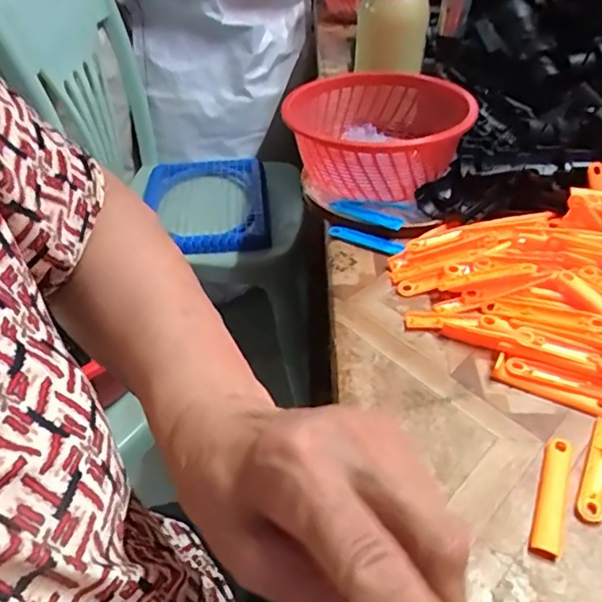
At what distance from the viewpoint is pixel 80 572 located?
0.637 ft

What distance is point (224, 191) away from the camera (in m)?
1.214

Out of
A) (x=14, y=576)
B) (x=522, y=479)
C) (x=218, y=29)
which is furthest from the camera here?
(x=218, y=29)

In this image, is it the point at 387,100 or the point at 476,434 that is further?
the point at 387,100

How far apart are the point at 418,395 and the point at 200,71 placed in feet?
3.520

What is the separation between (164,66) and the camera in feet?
3.883

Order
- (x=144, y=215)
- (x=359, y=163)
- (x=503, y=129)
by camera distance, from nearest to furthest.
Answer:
(x=144, y=215) → (x=359, y=163) → (x=503, y=129)

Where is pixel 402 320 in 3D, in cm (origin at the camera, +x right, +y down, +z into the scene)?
(7.9, 1.5, 43.1)

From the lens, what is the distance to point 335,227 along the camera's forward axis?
51.8 cm

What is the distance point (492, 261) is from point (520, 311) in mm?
56

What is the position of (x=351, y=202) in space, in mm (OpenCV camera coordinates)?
(47, -92, 521)

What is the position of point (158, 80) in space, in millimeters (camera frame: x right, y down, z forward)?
(-309, -477, 1202)

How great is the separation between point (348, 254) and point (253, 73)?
85.3 centimetres

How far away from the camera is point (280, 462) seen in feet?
0.593

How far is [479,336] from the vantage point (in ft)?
1.321

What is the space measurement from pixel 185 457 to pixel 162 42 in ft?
3.830

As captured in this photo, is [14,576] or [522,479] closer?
[14,576]

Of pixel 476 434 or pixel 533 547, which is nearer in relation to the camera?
pixel 533 547

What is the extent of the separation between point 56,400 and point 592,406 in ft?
1.048

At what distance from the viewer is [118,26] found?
1.110 metres

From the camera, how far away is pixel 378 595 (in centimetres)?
15.5

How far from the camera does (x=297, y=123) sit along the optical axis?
20.40 inches

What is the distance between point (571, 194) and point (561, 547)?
0.984ft
